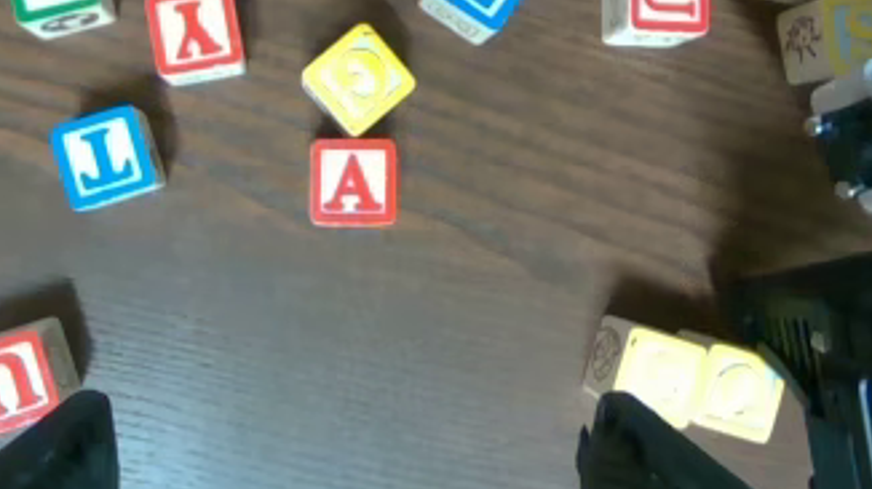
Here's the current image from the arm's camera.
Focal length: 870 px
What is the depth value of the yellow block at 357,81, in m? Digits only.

0.31

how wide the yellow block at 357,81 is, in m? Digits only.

0.03

